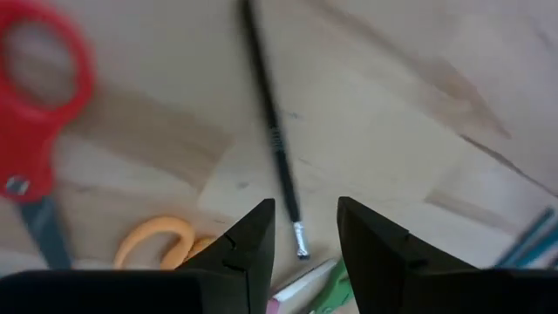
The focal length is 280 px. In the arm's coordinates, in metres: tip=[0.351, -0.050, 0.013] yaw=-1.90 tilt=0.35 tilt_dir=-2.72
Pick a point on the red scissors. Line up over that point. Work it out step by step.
Red scissors: at (36, 88)
Spot straight below the gripper: (288, 166)
Error right in the picture ~ -0.084 m
Error up in the picture ~ 0.046 m
Picture right, in the arm's axes = (cos(yaw), sin(yaw)) = (cos(-1.90), sin(-1.90)) = (-0.323, -0.946)
Picture up, in the arm's axes = (-sin(yaw), cos(yaw)) = (0.946, -0.323)
Move = error right * picture right + error up * picture up = -0.084 * (-0.323, -0.946) + 0.046 * (0.946, -0.323) = (0.071, 0.065) m
New position = tip + move = (0.351, -0.050) + (0.071, 0.065) = (0.422, 0.015) m
Length of the move = sqrt(0.071**2 + 0.065**2) = 0.096 m
Lined up already (within 0.02 m)? 0.096 >= 0.02, so no
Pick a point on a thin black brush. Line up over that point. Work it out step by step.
Thin black brush: at (272, 131)
Spot straight below the gripper: (288, 166)
Error right in the picture ~ -0.007 m
Error up in the picture ~ 0.020 m
Picture right, in the arm's axes = (cos(yaw), sin(yaw)) = (cos(-1.90), sin(-1.90)) = (-0.323, -0.946)
Picture up, in the arm's axes = (-sin(yaw), cos(yaw)) = (0.946, -0.323)
Move = error right * picture right + error up * picture up = -0.007 * (-0.323, -0.946) + 0.020 * (0.946, -0.323) = (0.021, 0.000) m
New position = tip + move = (0.351, -0.050) + (0.021, 0.000) = (0.372, -0.050) m
Length of the move = sqrt(0.021**2 + 0.000**2) = 0.021 m
Lined up already (within 0.02 m)? 0.021 >= 0.02, so no
